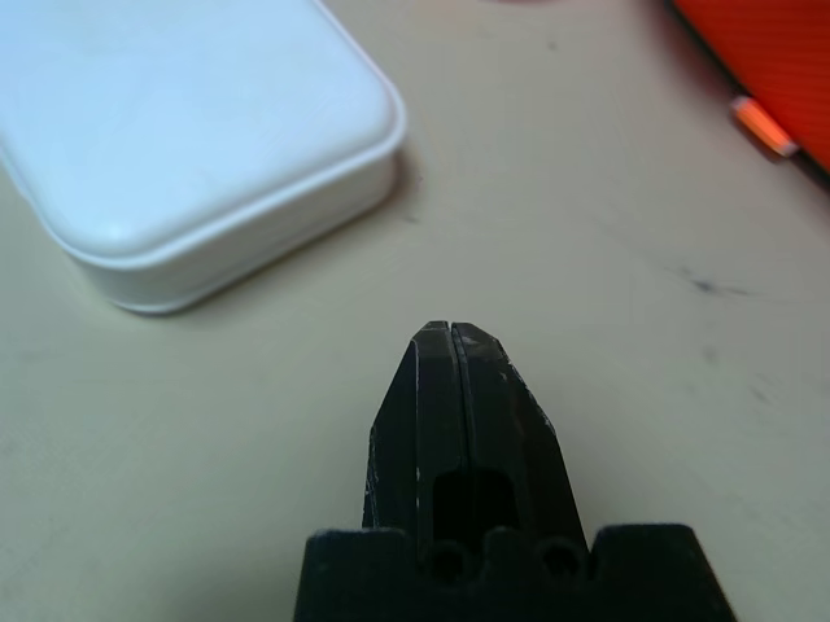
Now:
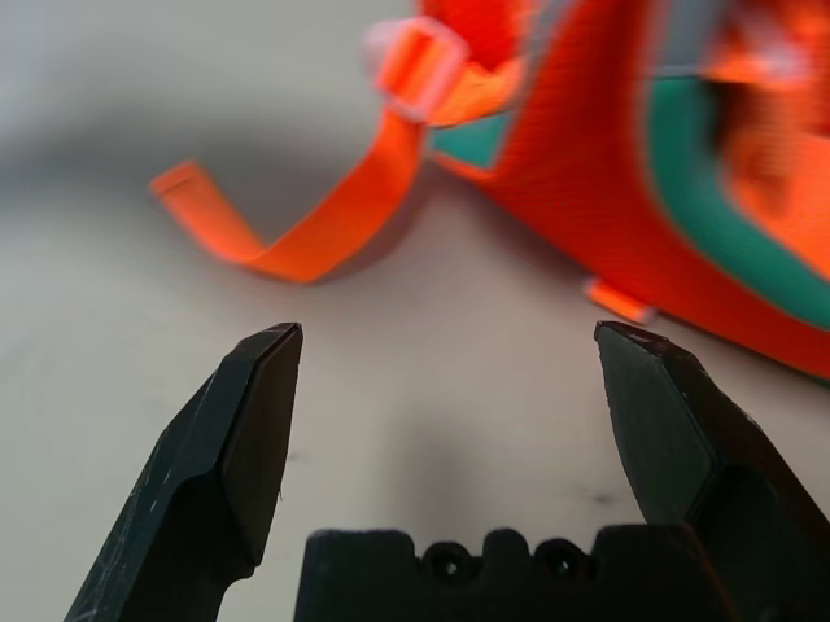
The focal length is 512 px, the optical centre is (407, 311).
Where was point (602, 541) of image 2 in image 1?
on the gripper
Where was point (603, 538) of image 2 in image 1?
on the gripper
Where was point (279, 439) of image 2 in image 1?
on the gripper
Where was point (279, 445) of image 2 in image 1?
on the gripper
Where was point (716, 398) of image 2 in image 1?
on the gripper
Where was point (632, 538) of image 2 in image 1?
on the gripper
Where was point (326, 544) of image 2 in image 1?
on the gripper
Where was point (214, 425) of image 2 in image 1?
on the gripper
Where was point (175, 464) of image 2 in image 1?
on the gripper
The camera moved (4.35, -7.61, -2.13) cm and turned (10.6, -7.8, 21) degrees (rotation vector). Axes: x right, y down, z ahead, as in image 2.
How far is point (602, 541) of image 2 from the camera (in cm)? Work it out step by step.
In image 1: it moves with the camera, so can't triangulate
Depth ≈ 6.3 cm
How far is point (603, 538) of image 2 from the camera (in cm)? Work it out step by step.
In image 1: it moves with the camera, so can't triangulate
Depth ≈ 6.3 cm
